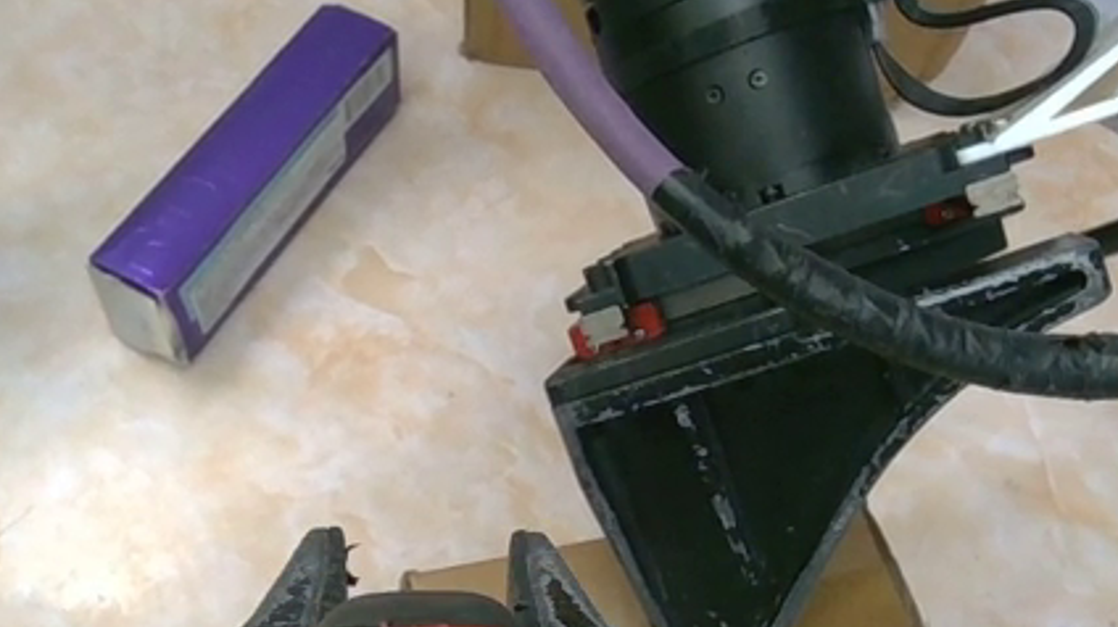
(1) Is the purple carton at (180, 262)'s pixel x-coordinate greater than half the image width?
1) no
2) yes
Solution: 1) no
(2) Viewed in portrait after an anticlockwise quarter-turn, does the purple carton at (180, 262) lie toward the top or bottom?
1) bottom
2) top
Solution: 1) bottom
